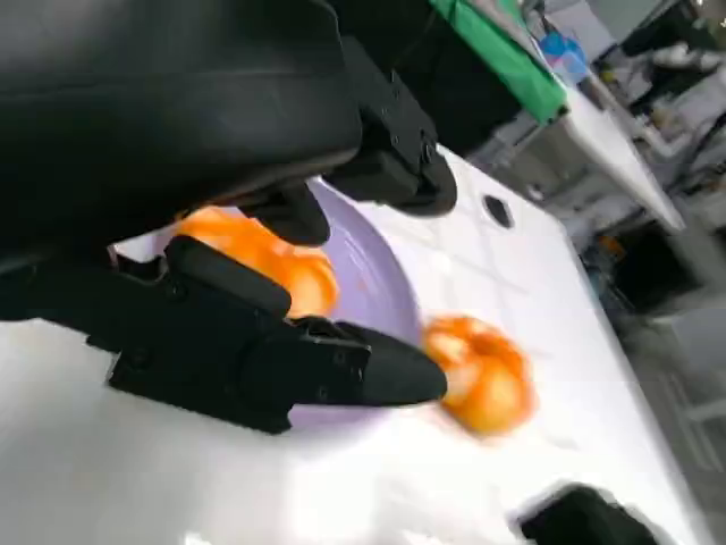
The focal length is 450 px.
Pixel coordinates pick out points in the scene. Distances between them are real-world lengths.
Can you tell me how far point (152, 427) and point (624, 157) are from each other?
150.0 cm

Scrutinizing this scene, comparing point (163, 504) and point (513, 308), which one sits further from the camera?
point (513, 308)

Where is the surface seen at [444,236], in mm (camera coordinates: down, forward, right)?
(-43, 514, 86)

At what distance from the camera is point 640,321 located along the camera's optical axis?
286.8cm

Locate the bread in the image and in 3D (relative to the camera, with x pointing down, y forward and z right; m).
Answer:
[267,256], at (-0.011, 0.261, -0.059)

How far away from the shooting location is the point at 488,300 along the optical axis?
19.70 inches

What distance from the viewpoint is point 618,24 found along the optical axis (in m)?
1.19

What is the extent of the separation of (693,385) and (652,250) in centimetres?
93.8

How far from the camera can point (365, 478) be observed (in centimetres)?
28.0

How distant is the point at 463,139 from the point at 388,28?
31.3 centimetres

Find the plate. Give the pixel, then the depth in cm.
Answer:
[374, 273], 36.9 cm

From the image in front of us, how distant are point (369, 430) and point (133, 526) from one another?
0.15m

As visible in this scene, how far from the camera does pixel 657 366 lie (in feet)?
8.90

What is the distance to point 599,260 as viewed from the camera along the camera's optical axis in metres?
2.92

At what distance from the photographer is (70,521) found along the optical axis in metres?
0.18

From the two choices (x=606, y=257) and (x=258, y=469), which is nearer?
(x=258, y=469)

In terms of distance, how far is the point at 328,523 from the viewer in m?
0.25

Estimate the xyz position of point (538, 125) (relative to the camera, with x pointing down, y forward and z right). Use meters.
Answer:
(-0.328, 0.976, 0.371)

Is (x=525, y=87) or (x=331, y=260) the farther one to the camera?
(x=525, y=87)
